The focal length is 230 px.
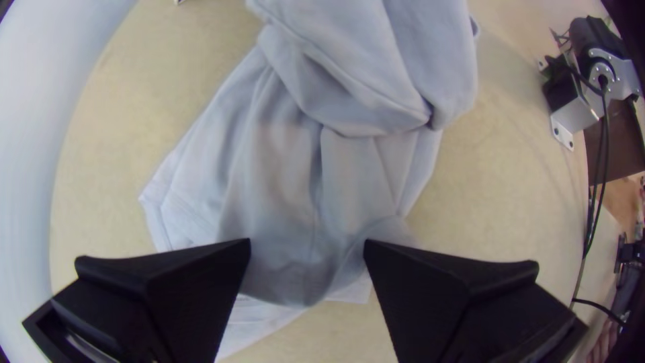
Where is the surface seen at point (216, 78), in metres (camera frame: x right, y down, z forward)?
(-0.079, -0.095, 0.180)

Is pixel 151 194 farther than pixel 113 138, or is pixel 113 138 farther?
pixel 113 138

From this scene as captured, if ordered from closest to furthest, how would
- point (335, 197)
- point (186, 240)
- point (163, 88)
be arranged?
point (335, 197)
point (186, 240)
point (163, 88)

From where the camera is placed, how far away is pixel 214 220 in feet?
0.480

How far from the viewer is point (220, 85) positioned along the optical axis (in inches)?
7.00

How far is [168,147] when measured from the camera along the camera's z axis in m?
0.176

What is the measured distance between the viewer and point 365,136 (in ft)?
0.429

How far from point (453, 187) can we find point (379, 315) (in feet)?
0.346

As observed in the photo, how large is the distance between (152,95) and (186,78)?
45 mm

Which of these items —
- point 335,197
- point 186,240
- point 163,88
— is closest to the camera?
point 335,197

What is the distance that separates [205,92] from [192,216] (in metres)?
0.109

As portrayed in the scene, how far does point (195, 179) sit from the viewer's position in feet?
0.496

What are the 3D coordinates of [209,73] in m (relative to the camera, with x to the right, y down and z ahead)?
(-0.089, -0.103, 0.182)

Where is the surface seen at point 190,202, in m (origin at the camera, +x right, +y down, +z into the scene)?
(-0.082, 0.012, 0.151)

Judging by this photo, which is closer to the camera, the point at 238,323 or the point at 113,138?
the point at 238,323

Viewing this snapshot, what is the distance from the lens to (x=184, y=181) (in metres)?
0.153

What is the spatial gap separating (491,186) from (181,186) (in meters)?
0.238

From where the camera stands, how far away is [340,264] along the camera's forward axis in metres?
0.123

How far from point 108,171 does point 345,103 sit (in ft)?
0.812

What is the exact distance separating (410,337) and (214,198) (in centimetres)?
13.6

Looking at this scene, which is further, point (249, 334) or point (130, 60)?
point (130, 60)

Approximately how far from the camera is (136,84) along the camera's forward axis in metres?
0.197

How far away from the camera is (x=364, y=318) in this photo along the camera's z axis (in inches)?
5.47
